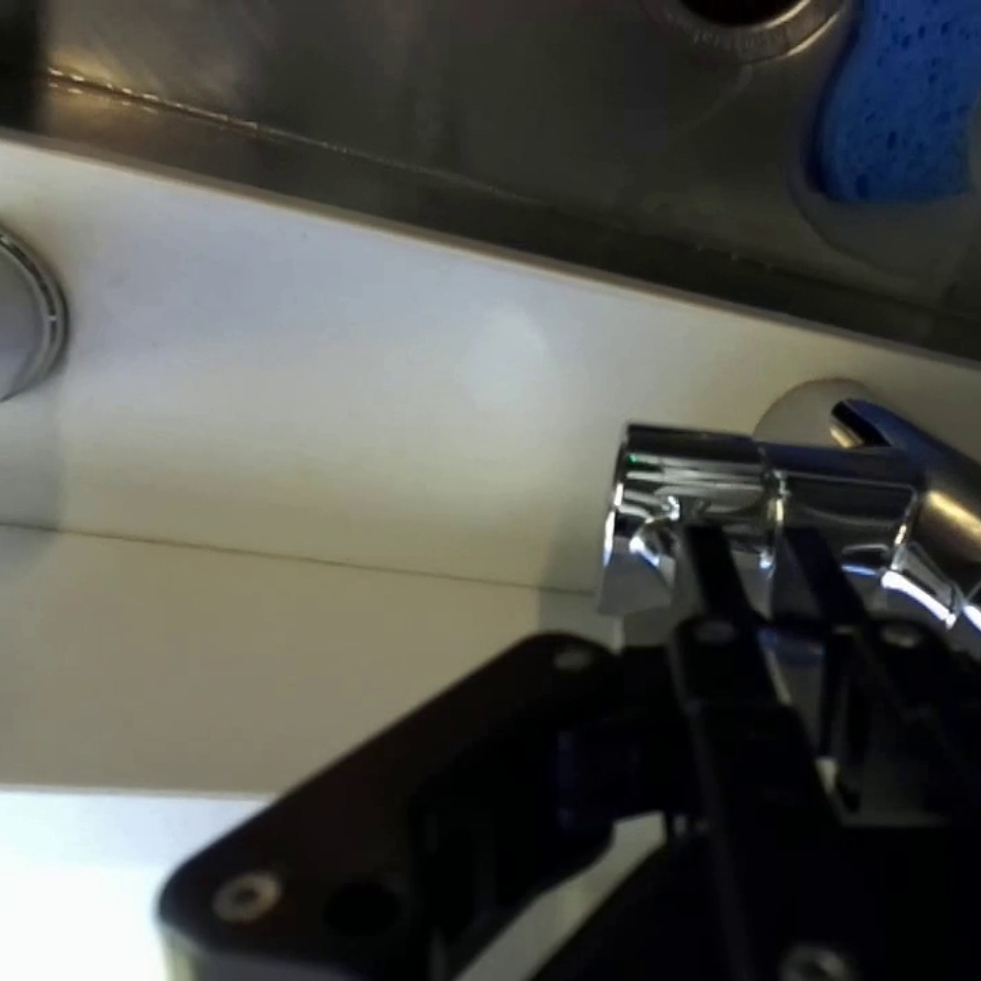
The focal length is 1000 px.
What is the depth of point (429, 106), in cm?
40.6
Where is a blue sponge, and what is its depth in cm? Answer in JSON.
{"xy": [924, 45], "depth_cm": 43.2}
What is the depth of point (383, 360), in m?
0.27
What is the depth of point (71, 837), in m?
0.19
